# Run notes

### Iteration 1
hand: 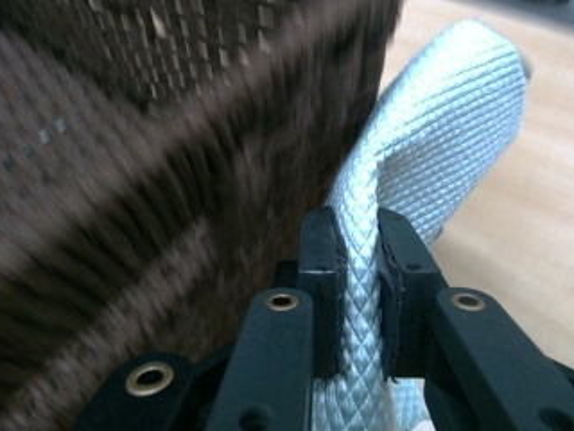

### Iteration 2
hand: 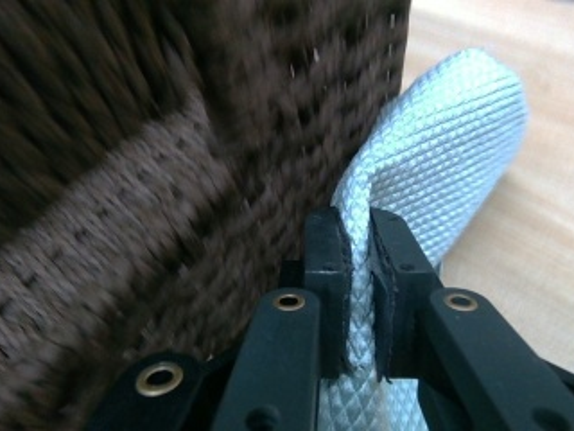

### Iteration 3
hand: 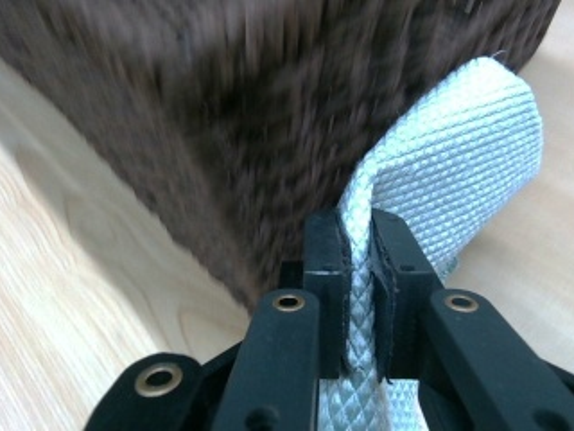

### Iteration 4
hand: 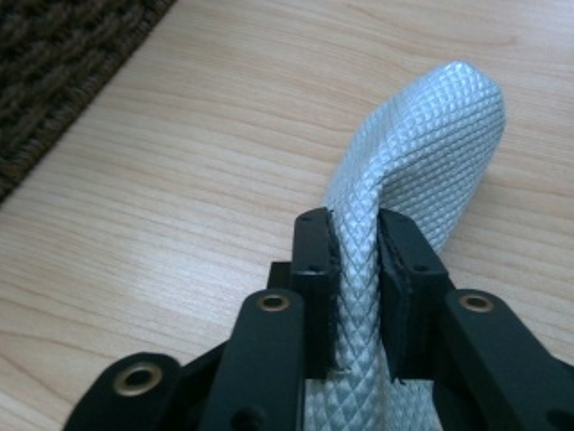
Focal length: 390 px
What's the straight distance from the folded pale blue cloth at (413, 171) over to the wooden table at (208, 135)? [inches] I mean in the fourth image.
Approximately 4.3 inches.
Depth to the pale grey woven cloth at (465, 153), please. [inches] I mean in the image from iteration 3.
Approximately 4.5 inches.
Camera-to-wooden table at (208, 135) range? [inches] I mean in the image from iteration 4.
Approximately 7.2 inches.
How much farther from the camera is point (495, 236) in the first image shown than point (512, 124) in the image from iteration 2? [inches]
3.0 inches.
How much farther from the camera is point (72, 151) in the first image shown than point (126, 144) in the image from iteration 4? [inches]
2.3 inches.
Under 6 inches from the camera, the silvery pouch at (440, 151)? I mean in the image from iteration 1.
Yes.
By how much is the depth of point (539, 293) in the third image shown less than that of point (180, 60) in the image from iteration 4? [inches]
2.1 inches.
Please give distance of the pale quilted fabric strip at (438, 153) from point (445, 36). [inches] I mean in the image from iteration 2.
Approximately 5.2 inches.
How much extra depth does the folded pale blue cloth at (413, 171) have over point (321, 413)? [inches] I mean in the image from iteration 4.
Approximately 1.0 inches.
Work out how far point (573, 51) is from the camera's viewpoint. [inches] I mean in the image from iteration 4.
Approximately 7.9 inches.
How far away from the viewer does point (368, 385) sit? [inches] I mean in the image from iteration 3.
Approximately 3.2 inches.
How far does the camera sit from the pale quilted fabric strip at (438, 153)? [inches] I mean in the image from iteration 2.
Approximately 4.3 inches.
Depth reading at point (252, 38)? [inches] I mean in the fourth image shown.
Approximately 8.6 inches.
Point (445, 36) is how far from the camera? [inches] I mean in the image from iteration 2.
Approximately 8.1 inches.
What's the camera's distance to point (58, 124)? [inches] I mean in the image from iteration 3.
Approximately 9.8 inches.
